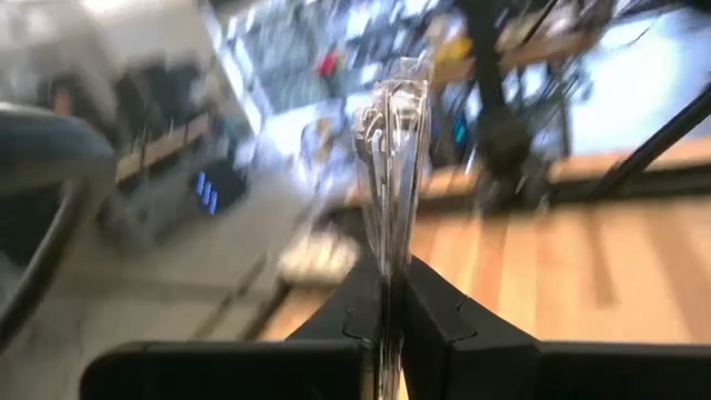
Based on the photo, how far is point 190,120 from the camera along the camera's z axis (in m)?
3.009

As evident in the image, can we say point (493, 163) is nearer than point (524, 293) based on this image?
No

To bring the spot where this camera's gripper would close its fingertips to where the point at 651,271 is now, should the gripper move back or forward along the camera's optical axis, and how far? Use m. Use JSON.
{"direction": "forward", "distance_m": 0.344}

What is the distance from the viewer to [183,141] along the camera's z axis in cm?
295.6

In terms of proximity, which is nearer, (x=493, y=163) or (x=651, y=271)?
(x=651, y=271)

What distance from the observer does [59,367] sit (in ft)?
6.753

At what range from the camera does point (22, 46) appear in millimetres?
2258

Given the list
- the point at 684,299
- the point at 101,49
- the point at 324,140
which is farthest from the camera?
the point at 324,140

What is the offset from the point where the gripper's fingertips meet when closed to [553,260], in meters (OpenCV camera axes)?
(0.280, 0.065, 0.420)

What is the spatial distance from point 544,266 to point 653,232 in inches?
6.19

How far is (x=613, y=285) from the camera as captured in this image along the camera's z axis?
1.499 ft

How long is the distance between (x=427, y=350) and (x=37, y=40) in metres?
3.250

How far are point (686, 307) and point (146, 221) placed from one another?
2.942m

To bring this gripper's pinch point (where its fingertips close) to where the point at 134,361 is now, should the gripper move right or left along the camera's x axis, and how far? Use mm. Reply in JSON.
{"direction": "left", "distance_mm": 31}

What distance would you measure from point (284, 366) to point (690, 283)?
563 mm

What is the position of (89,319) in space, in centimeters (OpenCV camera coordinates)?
(-168.0, 72.5, 222.8)

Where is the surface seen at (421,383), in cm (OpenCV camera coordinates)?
(1.3, 3.6, 7.2)

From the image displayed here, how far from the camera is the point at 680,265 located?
447mm

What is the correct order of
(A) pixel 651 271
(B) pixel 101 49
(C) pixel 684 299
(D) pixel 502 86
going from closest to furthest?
(C) pixel 684 299, (A) pixel 651 271, (D) pixel 502 86, (B) pixel 101 49

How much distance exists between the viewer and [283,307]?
0.650m

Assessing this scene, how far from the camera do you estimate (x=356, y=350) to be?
34 millimetres

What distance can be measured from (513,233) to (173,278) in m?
2.588

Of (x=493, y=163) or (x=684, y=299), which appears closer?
(x=684, y=299)

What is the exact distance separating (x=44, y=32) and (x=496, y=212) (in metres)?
3.069

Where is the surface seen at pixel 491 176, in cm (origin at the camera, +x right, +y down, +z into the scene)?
(23.1, -4.8, 61.9)

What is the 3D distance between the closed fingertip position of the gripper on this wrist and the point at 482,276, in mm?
489

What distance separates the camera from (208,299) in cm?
263.4
